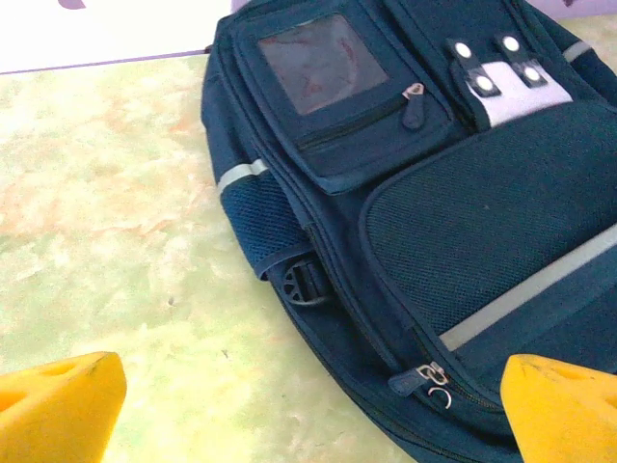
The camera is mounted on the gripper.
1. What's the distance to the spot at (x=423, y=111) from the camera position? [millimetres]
Around 271mm
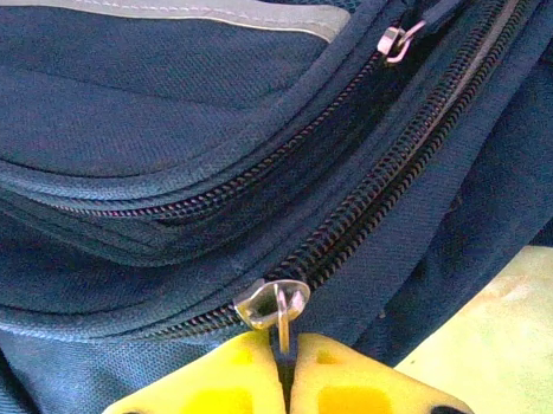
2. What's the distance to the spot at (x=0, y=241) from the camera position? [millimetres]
Around 110mm
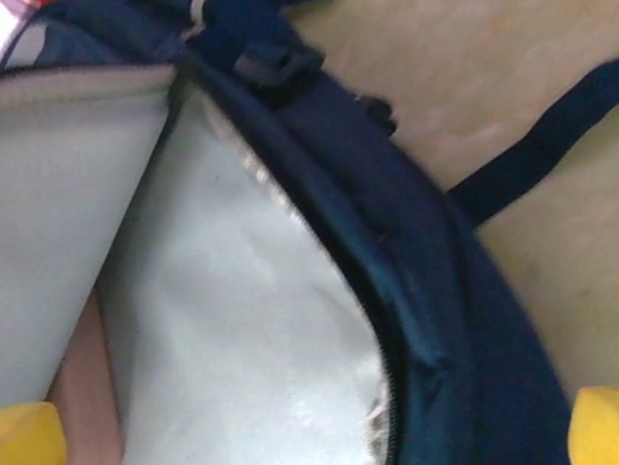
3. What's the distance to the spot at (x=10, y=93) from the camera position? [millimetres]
Around 203mm
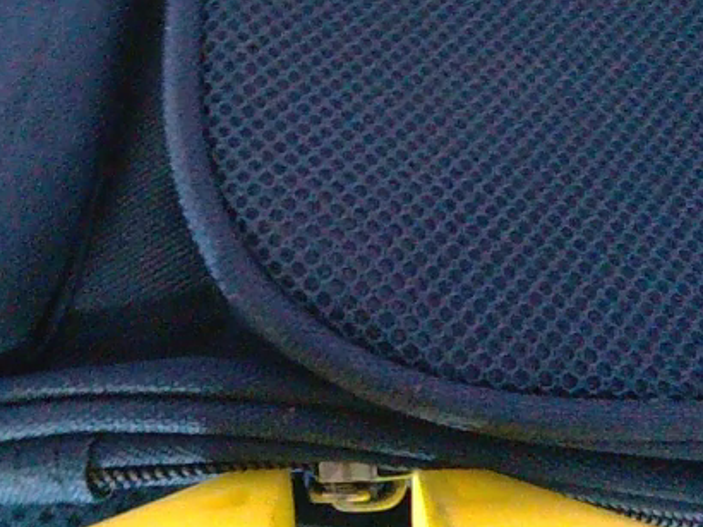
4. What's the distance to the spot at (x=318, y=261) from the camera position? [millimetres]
Around 88mm
